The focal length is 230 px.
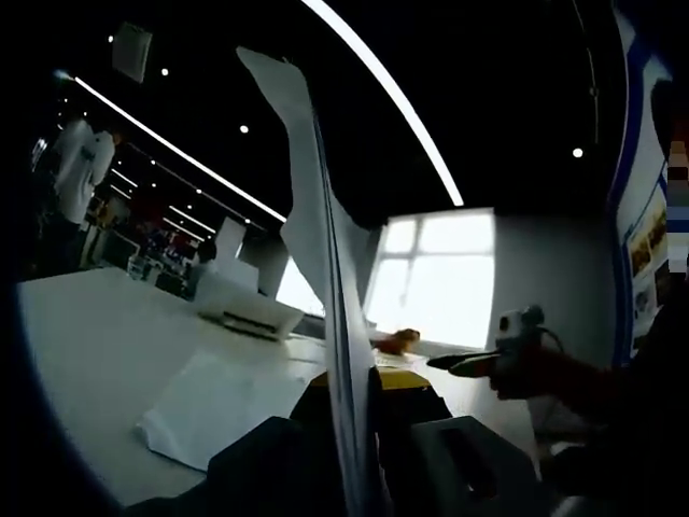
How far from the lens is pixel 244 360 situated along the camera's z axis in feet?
1.196

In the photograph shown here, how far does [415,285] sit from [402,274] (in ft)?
0.897

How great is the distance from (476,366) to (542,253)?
8.541ft

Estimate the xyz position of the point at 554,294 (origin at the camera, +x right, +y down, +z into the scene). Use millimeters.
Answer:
(2075, 383, 1778)

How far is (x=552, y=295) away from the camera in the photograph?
70.55 inches

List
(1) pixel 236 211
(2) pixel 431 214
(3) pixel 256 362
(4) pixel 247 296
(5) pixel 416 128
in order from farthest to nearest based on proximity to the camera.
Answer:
1. (1) pixel 236 211
2. (2) pixel 431 214
3. (5) pixel 416 128
4. (4) pixel 247 296
5. (3) pixel 256 362

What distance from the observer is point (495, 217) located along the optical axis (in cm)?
254.2

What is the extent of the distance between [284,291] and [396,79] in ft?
13.447

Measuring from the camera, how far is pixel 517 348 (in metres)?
0.258

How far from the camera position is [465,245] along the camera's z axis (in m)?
2.653

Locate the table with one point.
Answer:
[97, 355]

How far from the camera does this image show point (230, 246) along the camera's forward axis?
15.967 ft

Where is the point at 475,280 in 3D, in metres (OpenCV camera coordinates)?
(1.305, 0.249, 2.408)

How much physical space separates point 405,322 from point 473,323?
84.3cm

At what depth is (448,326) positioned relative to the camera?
2384 mm

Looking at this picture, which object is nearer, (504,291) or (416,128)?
(416,128)

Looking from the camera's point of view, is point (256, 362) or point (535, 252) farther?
point (535, 252)

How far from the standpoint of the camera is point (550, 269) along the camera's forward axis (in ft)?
6.225
